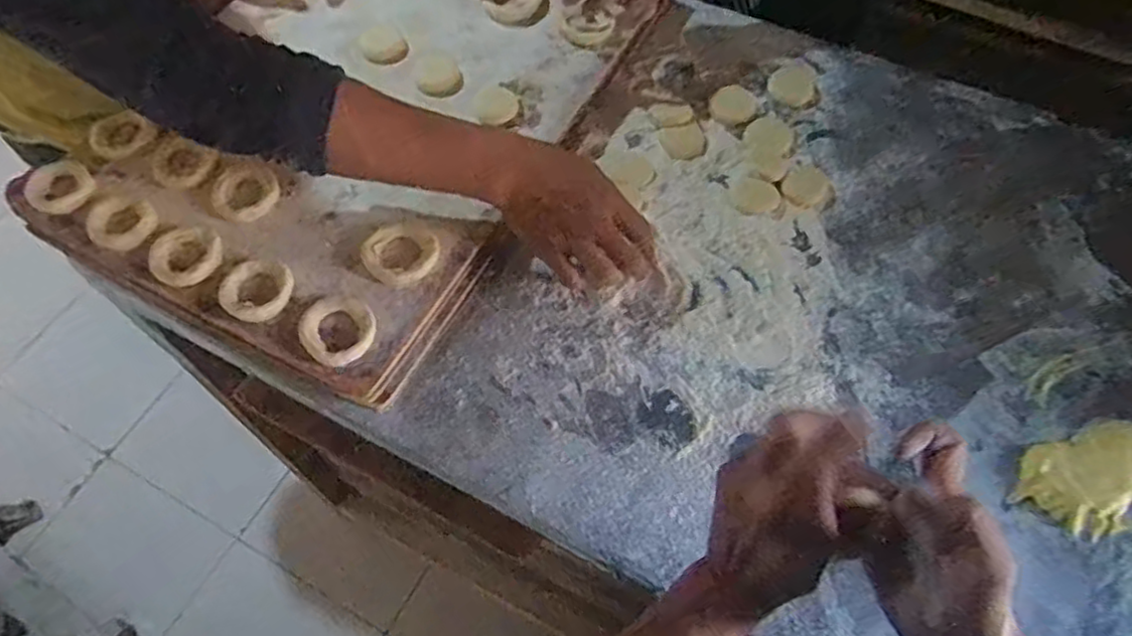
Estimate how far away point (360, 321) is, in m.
0.577
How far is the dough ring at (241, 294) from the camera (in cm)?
59.7
